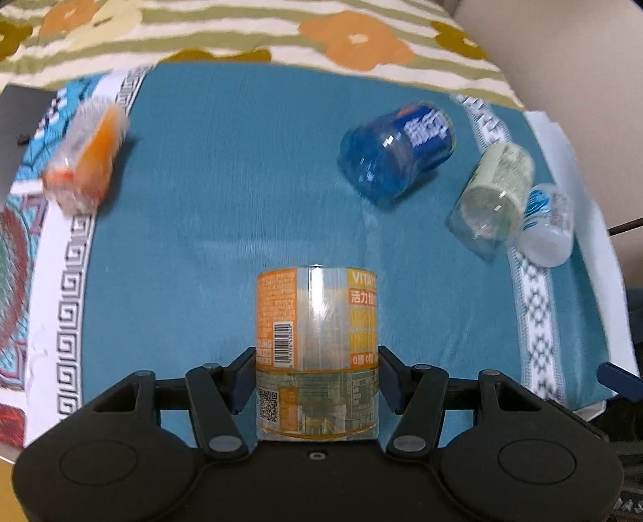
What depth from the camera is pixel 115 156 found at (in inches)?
8.30

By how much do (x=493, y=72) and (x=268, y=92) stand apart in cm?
74.7

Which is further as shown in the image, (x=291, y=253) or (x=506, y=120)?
(x=506, y=120)

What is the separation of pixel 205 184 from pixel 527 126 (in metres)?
0.461

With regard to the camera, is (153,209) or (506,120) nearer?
(153,209)

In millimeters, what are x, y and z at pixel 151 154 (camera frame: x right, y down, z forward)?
(-149, -97, 235)

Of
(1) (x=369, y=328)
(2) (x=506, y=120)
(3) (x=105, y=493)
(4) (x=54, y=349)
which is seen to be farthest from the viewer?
(2) (x=506, y=120)

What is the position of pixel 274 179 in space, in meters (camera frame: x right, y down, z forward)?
(-0.039, -0.068, 0.250)

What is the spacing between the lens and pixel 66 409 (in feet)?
0.518

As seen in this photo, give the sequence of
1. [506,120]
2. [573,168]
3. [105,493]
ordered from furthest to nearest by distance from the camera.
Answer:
[506,120] → [573,168] → [105,493]

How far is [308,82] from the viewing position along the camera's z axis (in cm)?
29.9

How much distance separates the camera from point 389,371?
0.115m

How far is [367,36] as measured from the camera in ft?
2.066

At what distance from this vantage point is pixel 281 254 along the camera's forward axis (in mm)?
232

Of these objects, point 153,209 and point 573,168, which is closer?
point 153,209

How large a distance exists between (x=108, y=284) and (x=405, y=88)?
1.240 feet

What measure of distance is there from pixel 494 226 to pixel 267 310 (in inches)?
8.81

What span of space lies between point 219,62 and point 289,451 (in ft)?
1.216

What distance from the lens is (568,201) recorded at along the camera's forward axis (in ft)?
0.838

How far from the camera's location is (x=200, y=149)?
0.808 ft

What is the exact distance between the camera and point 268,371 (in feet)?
0.391

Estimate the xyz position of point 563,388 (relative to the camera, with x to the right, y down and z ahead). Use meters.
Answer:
(0.269, 0.134, 0.244)

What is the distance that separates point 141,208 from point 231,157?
86mm
